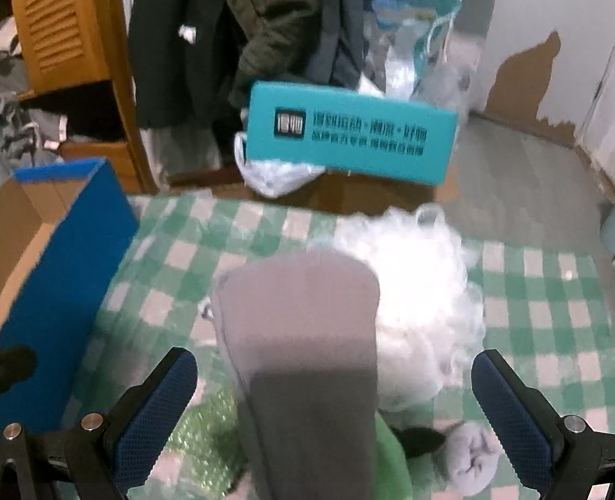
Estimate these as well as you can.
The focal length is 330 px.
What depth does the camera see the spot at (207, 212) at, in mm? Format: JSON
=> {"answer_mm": 379}
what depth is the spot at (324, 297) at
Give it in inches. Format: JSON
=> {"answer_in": 7.8}
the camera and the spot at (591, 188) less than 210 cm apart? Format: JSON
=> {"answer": true}
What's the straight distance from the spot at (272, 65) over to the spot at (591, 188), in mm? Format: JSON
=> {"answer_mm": 1485}
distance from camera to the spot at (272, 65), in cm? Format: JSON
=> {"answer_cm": 46.5}
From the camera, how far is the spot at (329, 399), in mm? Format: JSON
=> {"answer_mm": 176}
